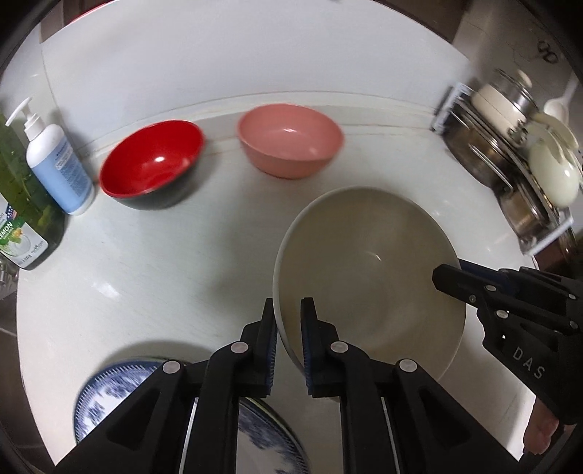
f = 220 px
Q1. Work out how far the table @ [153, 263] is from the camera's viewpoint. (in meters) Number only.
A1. 0.193

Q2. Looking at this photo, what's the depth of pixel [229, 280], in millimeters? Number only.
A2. 197

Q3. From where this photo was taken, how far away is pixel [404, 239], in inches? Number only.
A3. 5.9

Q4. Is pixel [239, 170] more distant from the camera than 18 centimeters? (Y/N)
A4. Y

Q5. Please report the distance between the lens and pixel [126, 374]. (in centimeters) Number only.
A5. 12.3

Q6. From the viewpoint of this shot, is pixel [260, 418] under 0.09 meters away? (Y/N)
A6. N

